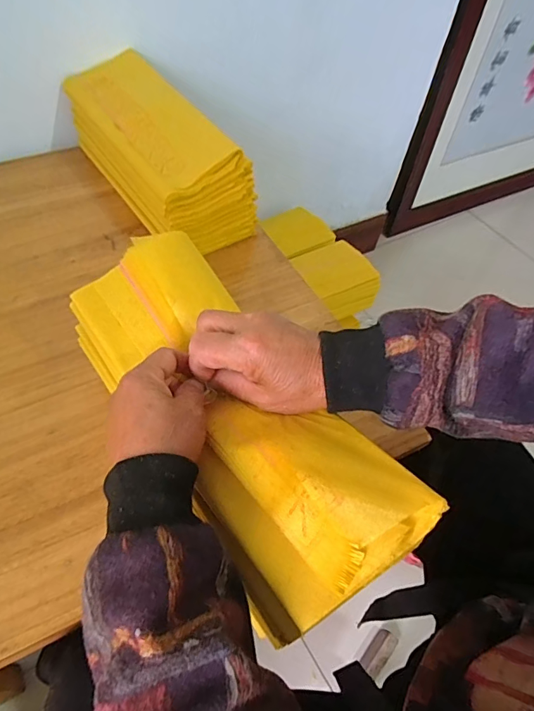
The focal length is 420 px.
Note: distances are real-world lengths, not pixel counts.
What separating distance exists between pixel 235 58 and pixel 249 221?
20.79 inches

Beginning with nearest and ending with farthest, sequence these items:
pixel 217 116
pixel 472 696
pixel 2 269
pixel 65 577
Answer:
pixel 472 696 < pixel 65 577 < pixel 2 269 < pixel 217 116

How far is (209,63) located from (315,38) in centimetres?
21.0

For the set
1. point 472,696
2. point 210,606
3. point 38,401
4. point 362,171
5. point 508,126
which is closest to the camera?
point 210,606

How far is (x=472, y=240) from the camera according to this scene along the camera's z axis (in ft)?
4.717

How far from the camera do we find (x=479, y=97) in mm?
1240

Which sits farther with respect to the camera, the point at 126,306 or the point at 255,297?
the point at 255,297

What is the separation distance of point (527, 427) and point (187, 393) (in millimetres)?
234

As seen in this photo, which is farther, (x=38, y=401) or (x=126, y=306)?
(x=38, y=401)

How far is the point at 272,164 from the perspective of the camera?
110.4cm

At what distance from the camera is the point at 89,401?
0.422 meters

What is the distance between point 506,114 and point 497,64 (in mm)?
166

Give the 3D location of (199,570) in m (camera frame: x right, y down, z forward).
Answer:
(-0.037, 0.118, 0.209)

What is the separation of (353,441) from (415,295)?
1.173m

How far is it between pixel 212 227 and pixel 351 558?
1.463 feet

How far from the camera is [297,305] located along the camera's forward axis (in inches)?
21.06

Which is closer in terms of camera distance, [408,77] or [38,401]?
[38,401]

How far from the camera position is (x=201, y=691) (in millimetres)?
172

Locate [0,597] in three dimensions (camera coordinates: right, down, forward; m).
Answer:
(-0.216, 0.197, 0.300)

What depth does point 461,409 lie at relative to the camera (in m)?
0.300

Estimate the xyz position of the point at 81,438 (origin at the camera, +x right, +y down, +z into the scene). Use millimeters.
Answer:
(-183, 86, 395)

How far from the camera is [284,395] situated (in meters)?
0.298

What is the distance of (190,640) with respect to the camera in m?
0.179
